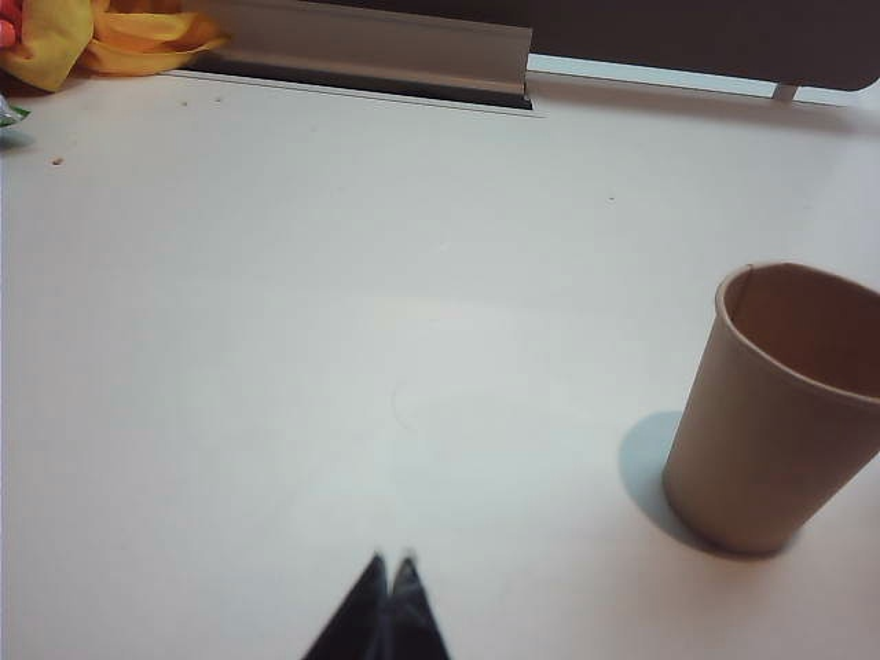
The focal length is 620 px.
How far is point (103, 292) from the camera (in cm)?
32.7
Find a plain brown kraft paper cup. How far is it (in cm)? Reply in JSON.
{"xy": [778, 410], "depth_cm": 19.3}
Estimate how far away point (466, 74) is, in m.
0.685
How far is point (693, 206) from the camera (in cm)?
48.9
